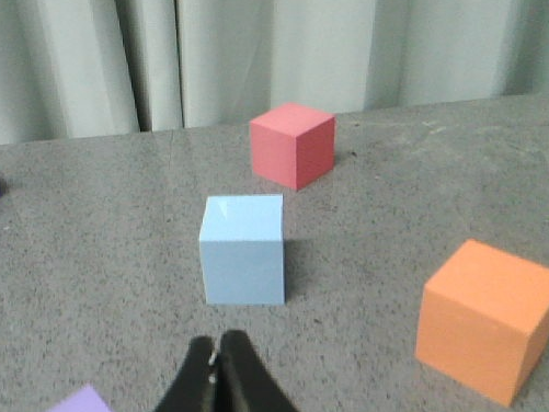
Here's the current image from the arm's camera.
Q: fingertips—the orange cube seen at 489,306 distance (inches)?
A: Measured at the fingertips, my distance to the orange cube seen at 489,306 is 9.5 inches.
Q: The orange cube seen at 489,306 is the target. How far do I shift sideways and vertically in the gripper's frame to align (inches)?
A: The alignment correction needed for the orange cube seen at 489,306 in the end effector's frame is 5.9 inches to the right and 3.0 inches down.
